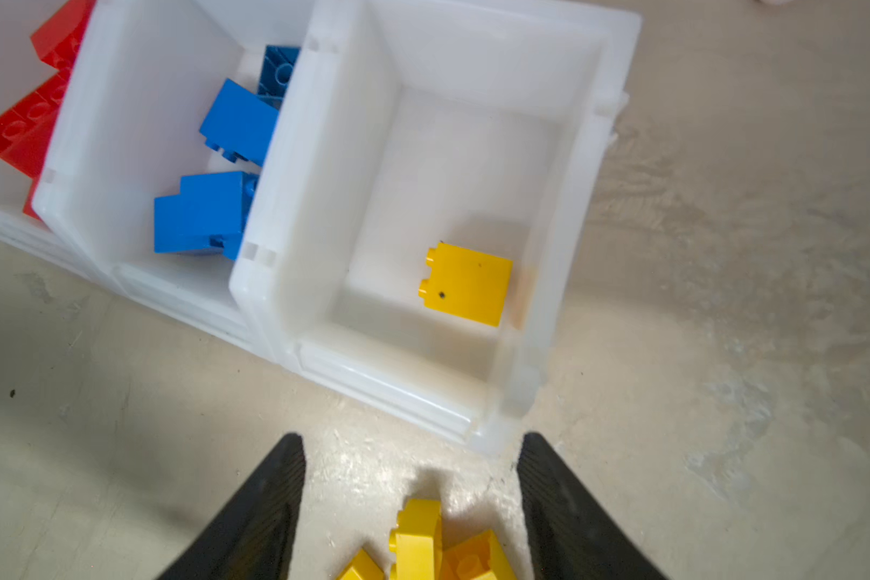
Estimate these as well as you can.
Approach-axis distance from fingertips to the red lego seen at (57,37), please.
Close to 20 cm.
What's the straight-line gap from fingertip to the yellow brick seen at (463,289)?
Looks like 10 cm.
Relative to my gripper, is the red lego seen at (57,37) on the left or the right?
Going by the photo, left.
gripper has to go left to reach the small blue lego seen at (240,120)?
yes
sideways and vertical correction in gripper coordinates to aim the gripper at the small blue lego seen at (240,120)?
Go 11 cm left and 5 cm up.
